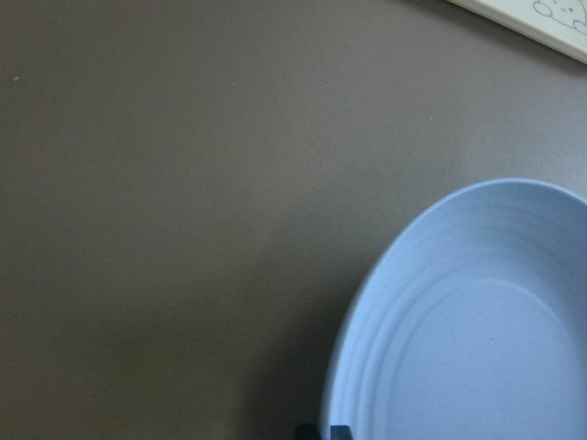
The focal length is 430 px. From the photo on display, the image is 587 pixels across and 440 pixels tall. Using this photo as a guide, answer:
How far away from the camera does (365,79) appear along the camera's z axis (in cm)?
25.2

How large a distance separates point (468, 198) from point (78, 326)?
0.582 ft

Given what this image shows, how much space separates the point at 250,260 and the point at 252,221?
0.019m

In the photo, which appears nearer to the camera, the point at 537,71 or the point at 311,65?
the point at 311,65

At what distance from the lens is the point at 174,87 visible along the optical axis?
0.690ft

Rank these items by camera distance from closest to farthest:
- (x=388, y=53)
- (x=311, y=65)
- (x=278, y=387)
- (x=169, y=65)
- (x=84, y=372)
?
(x=84, y=372) < (x=278, y=387) < (x=169, y=65) < (x=311, y=65) < (x=388, y=53)

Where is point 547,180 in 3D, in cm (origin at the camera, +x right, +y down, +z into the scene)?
(16.7, -2.8, 28.1)

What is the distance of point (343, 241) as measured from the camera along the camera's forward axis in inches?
8.59

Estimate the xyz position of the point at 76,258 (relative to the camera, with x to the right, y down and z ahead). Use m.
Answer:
(-0.089, 0.015, 0.175)

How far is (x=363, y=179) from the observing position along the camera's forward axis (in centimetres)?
23.3

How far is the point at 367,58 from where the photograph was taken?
0.258 m

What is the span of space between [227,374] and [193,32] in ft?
0.560

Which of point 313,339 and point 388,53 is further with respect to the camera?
point 388,53

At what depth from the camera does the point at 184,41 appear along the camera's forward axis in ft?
0.719

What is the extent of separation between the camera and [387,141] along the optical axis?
0.245 meters

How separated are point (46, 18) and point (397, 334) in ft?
0.718

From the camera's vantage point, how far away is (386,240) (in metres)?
0.227

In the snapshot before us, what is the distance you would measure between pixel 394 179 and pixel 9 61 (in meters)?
0.195

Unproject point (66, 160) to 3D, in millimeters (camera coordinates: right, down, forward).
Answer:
(-98, -27, 184)

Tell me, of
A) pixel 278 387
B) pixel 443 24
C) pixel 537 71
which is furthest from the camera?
pixel 537 71

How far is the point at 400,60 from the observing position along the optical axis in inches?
10.48

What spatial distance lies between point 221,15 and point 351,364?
7.51 inches

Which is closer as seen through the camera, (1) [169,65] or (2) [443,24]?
(1) [169,65]
